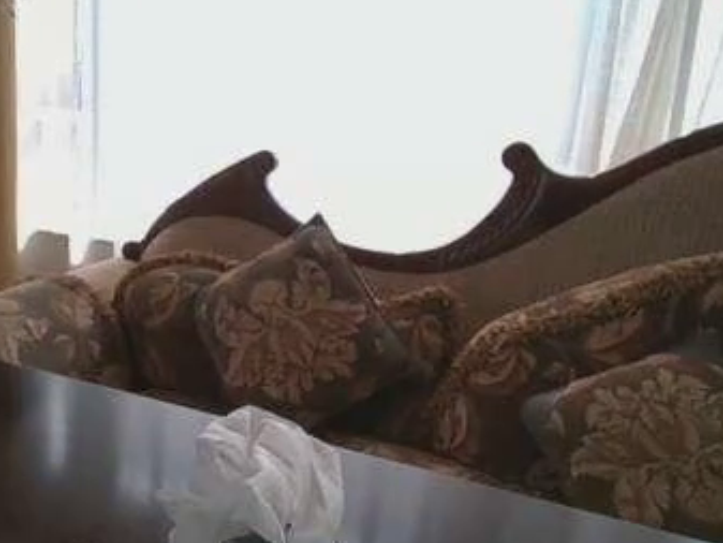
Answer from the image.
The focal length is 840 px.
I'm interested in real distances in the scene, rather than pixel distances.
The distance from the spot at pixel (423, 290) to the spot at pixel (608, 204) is 38.6 centimetres.
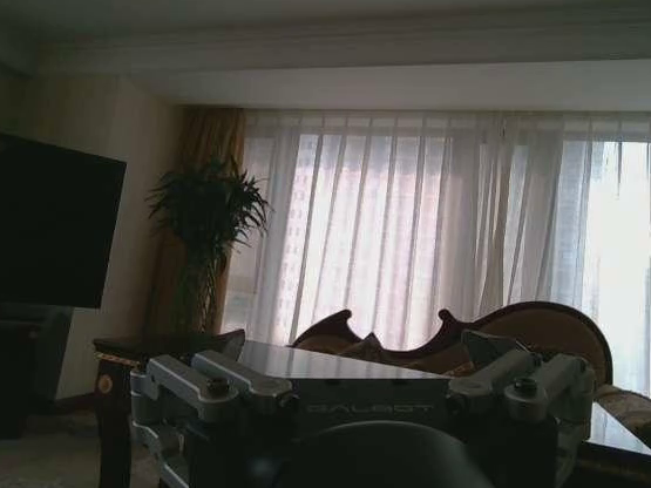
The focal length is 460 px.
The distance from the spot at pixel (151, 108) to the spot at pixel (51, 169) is 94.5 centimetres.
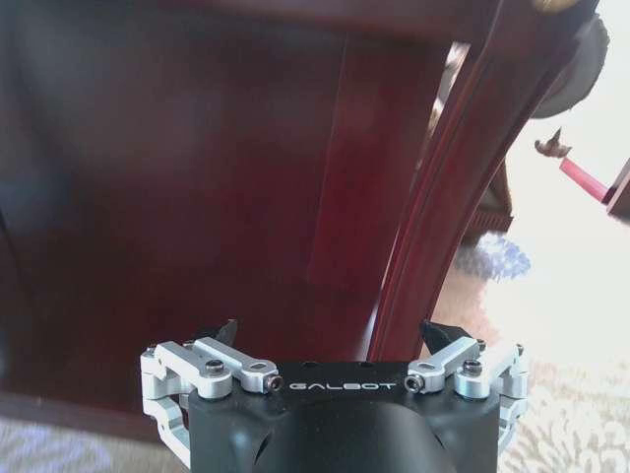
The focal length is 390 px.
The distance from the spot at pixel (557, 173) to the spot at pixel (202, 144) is 217.2 centimetres.
